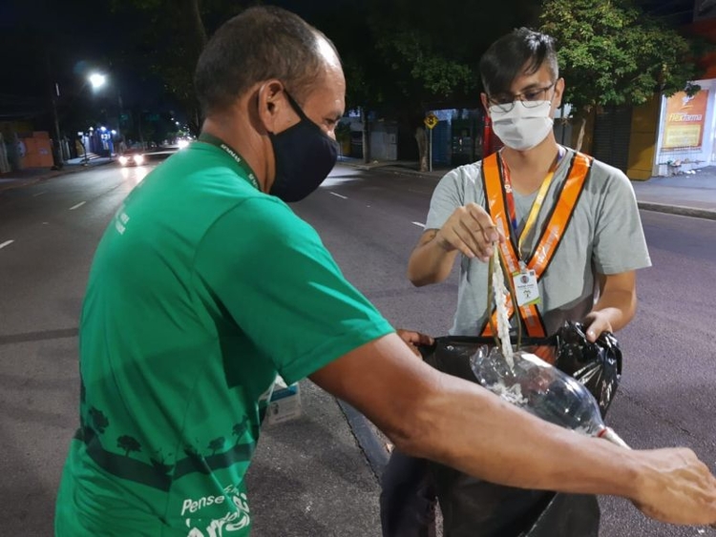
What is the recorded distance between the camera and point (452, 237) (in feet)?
5.46

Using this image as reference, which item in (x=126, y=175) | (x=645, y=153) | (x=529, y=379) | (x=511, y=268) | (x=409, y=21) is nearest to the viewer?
(x=529, y=379)

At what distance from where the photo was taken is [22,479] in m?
3.14

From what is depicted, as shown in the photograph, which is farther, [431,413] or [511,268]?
[511,268]

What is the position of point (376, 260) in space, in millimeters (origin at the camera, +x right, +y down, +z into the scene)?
(260, -106, 8109)

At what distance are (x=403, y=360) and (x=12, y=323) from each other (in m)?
6.05

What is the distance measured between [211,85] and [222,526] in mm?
863

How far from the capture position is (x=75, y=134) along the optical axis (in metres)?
53.8

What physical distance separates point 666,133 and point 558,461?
19.6 metres

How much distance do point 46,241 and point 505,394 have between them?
1078 cm

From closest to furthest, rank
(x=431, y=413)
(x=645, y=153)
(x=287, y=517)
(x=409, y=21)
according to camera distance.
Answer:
(x=431, y=413) < (x=287, y=517) < (x=645, y=153) < (x=409, y=21)

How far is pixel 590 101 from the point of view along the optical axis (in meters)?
16.0

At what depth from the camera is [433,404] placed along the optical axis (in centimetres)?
94

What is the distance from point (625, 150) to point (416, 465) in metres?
19.8

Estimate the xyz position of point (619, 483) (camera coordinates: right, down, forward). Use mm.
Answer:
(458, 376, 1020)

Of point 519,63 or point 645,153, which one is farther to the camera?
point 645,153

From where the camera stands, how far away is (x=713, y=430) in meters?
3.49

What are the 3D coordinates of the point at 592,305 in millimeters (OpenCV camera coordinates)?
(851, 135, 2113)

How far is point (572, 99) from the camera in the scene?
53.2ft

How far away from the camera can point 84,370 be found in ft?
3.54

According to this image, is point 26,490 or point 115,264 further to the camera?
point 26,490

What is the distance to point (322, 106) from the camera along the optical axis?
1.23m

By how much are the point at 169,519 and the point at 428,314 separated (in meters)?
4.81
